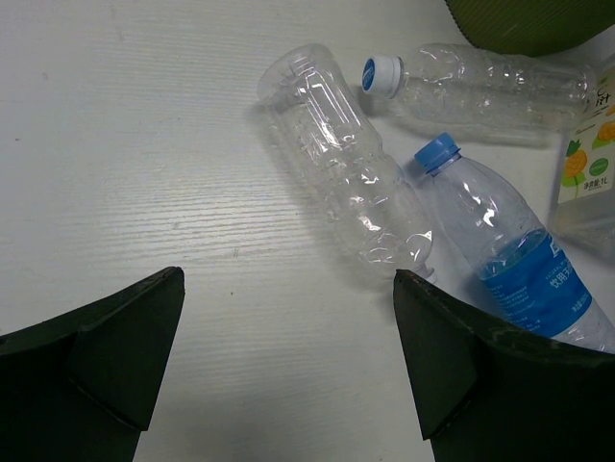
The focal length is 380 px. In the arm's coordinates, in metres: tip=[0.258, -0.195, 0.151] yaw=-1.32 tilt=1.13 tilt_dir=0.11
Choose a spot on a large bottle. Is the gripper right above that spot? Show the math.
Large bottle: at (447, 84)
Going straight down, the gripper lands at: (240, 296)
Gap right in the image ~ 0.164 m
Gap up in the image ~ 0.179 m
Image right, in the arm's axes = (cos(yaw), sin(yaw)) = (cos(-1.32), sin(-1.32)) = (0.248, -0.969)
Image up, in the arm's axes = (-sin(yaw), cos(yaw)) = (0.969, 0.248)
Move = gap right * image right + gap up * image up = 0.164 * (0.248, -0.969) + 0.179 * (0.969, 0.248) = (0.214, -0.115) m
Target = tip + move = (0.258, -0.195) + (0.214, -0.115) = (0.472, -0.310) m
Distance to move = sqrt(0.214**2 + (-0.115)**2) = 0.243 m
Lined up (within 0.02 m)? 0.243 >= 0.02, so no
